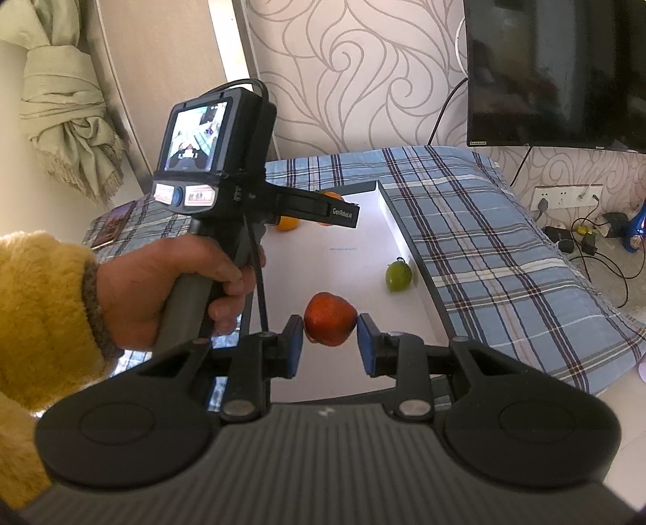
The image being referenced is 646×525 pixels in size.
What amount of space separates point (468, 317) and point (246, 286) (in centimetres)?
20.8

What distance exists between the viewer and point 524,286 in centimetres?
27.4

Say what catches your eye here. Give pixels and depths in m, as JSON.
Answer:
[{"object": "green fruit", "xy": [399, 276], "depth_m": 0.295}, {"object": "red fruit", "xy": [330, 319], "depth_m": 0.135}]

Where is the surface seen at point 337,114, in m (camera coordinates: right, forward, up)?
(0.022, 0.651, 0.312)

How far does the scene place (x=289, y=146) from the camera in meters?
0.705

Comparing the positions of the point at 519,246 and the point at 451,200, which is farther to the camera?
the point at 451,200

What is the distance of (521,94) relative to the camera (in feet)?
1.653

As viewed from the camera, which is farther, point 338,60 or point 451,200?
point 338,60

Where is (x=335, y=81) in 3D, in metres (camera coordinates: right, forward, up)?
(0.016, 0.599, 0.373)

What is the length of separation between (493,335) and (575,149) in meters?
0.829

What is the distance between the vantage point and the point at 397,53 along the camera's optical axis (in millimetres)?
550

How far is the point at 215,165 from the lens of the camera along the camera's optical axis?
15.0 cm

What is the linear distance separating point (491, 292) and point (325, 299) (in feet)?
0.732

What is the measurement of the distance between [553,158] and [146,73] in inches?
43.77

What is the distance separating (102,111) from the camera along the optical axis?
1.701 feet

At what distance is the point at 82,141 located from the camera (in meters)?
0.500

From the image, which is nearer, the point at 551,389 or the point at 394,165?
the point at 551,389

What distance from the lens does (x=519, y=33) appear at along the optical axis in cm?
40.8
